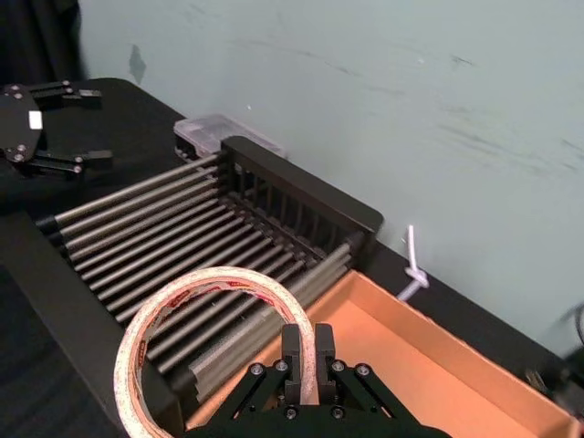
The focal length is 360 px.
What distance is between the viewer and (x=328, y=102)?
0.430m

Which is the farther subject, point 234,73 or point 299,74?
point 234,73

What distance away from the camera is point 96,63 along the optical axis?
87.9 cm

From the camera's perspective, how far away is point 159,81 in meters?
0.696

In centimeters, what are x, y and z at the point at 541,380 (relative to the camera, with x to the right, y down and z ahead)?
(20.9, 13.2, 30.1)

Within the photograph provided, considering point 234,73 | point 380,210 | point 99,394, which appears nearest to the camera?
point 99,394

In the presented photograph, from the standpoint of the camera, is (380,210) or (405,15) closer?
(405,15)

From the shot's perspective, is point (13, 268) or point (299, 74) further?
point (299, 74)

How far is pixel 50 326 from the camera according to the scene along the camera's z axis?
0.716ft

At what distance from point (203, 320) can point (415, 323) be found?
0.623ft

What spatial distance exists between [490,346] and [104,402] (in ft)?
1.081

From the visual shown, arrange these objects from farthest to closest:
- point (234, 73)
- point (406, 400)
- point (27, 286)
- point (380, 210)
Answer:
point (234, 73), point (380, 210), point (406, 400), point (27, 286)

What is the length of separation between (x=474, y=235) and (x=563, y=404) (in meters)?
0.159

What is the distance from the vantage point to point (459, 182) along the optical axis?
35.4 cm

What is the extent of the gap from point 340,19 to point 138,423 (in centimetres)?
39.3

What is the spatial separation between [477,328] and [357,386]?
26.8 centimetres

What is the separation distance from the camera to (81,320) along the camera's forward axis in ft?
0.731

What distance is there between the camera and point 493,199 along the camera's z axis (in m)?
0.338

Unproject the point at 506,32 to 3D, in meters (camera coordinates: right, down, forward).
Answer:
(0.168, -0.152, 0.280)

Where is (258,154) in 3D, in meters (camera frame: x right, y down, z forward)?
(-0.041, -0.079, 0.409)

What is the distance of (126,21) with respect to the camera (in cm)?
69.7

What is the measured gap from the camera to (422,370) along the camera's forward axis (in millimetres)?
316

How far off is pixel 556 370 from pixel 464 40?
1.015 ft
